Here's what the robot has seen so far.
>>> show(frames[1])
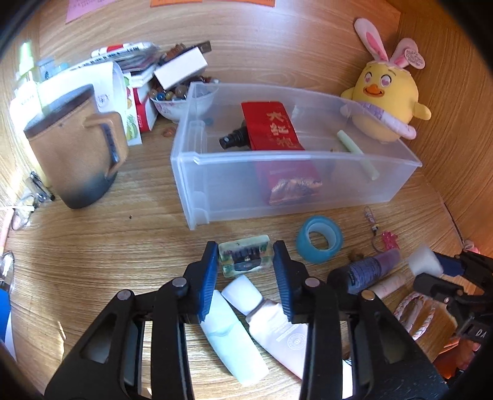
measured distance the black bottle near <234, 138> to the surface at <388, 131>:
0.207 m
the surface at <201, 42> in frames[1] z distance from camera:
0.231 m
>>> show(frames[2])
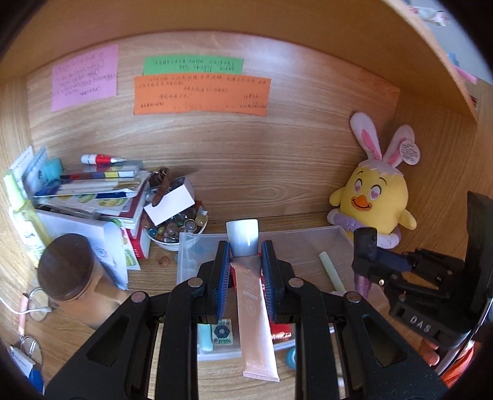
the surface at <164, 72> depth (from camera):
0.206 m
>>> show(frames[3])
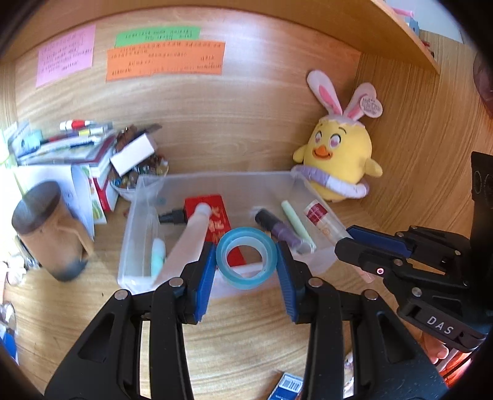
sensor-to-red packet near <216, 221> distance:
0.243 m
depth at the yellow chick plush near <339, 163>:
0.309 m
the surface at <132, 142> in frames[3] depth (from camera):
0.240 m
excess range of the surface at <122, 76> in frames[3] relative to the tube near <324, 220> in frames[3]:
0.084 m
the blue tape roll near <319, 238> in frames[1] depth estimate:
0.163 m
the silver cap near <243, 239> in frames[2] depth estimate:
0.116 m
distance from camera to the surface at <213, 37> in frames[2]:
0.189 m
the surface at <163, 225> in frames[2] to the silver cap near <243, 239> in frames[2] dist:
0.197 m
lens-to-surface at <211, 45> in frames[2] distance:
0.197 m
